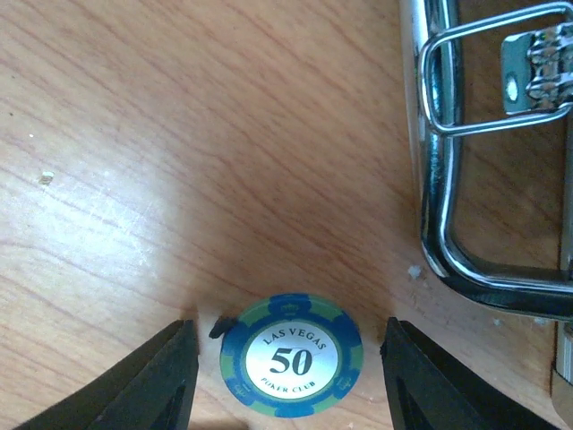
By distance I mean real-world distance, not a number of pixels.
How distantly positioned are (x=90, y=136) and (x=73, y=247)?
2.9 cm

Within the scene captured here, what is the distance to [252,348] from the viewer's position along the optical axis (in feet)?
0.308

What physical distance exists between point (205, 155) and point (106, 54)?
1.16 inches

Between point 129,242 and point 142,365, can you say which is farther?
point 129,242

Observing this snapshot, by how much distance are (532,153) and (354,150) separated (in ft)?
0.146

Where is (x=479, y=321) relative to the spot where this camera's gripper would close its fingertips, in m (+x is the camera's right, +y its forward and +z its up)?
(0.054, 0.004, 0.003)

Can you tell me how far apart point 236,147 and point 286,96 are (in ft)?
0.054

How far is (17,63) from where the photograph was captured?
2.94 inches

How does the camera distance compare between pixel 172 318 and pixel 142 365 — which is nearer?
pixel 142 365

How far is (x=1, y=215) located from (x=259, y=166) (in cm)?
6.4

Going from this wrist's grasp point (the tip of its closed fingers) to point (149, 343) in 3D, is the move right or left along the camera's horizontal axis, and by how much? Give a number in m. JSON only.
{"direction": "left", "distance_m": 0.031}

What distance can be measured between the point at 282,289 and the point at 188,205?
0.108 ft

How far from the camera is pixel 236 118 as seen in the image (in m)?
0.080

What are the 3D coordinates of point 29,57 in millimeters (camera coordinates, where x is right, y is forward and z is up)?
(-55, 74, 34)

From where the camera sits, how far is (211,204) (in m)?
0.086

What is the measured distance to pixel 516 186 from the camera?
0.289ft

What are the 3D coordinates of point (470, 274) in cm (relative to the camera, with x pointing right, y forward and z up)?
(4.2, 8.0, -1.4)

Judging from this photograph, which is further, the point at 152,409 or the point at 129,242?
the point at 129,242

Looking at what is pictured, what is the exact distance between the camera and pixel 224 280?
0.092 m

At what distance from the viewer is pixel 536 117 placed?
0.213 feet

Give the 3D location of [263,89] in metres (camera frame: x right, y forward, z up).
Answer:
(-0.005, 0.079, 0.028)

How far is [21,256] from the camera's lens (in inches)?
3.43

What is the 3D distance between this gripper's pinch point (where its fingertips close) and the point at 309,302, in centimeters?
1.2

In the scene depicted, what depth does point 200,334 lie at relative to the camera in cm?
9.6

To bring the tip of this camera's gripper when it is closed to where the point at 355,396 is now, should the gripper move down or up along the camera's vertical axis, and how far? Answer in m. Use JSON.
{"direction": "down", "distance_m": 0.021}
